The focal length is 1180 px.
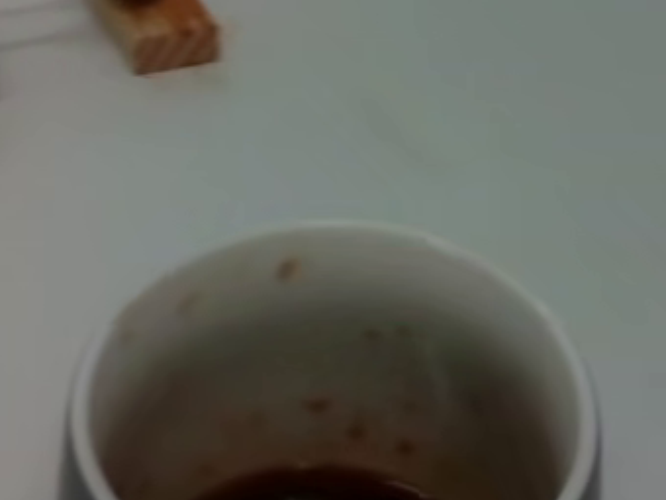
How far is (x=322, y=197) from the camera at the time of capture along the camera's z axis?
1.178 ft

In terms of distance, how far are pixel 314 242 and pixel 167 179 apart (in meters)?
0.133

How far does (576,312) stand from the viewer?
12.85 inches

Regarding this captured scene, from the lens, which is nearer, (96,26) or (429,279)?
(429,279)

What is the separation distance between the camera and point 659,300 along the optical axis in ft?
1.087

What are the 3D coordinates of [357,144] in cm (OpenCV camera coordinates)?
(0.8, -3.4, 38.1)

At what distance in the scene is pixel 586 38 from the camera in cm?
43.8

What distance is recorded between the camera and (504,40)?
43.5 centimetres

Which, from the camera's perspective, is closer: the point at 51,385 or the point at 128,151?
the point at 51,385

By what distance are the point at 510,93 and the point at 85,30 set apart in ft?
0.495

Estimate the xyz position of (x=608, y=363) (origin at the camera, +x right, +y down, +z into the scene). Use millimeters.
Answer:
(73, 30, 312)

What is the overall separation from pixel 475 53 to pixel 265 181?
10.9 centimetres

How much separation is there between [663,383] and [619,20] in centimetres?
19.0

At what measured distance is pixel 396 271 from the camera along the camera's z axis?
242 millimetres

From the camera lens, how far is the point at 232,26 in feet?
1.414

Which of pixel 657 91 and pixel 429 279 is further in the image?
pixel 657 91

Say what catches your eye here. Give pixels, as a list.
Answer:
- cup (324, 481)

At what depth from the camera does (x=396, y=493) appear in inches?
10.51
